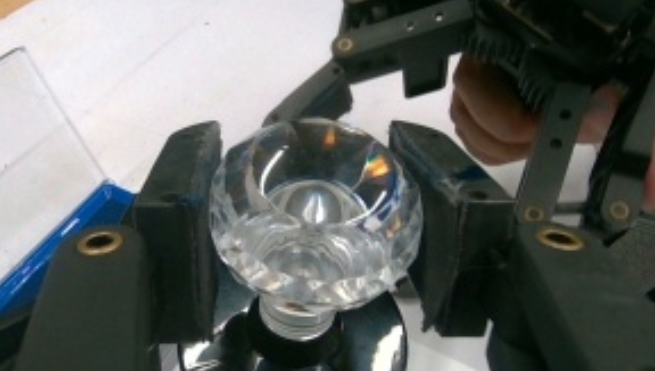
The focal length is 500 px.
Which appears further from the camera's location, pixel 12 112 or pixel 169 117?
pixel 169 117

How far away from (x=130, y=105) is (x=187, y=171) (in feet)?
0.962

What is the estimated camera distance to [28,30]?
40.4cm

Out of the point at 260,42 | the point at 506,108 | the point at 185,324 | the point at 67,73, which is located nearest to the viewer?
the point at 185,324

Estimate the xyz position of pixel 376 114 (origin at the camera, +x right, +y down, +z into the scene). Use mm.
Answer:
(35, -52, 374)

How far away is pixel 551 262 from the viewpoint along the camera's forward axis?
7.4cm

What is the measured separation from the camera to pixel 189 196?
0.078 meters

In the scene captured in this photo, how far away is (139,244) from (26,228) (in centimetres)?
23.3

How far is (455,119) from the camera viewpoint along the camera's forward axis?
22.8 cm

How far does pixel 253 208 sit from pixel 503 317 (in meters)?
0.045

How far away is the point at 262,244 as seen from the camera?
86mm

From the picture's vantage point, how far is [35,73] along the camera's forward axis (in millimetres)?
231

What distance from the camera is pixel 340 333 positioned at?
11.3cm

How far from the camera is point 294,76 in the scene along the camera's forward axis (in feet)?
1.310

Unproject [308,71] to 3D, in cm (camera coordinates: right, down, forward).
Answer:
(-1.7, -9.3, 40.7)

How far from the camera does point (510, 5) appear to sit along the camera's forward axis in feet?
0.557

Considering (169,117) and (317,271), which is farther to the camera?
(169,117)

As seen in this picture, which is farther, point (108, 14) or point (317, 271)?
point (108, 14)

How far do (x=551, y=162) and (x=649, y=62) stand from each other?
0.046m

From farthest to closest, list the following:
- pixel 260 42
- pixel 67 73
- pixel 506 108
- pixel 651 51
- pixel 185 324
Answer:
pixel 260 42
pixel 67 73
pixel 506 108
pixel 651 51
pixel 185 324

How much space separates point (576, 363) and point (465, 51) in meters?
0.144

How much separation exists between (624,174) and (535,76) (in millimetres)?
43

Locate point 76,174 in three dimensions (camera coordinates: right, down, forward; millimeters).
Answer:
(-156, -7, 292)
